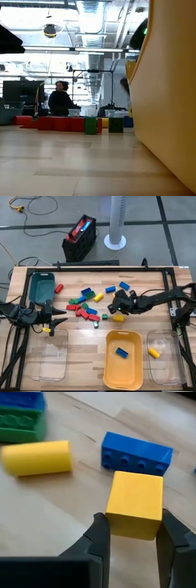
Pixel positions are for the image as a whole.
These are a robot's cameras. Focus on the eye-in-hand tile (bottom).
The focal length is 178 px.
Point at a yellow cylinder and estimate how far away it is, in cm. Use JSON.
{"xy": [36, 457], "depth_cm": 16.2}
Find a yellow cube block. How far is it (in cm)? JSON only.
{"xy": [134, 501], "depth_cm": 9.7}
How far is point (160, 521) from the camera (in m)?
0.091
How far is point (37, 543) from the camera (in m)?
0.153
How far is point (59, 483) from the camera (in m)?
0.180
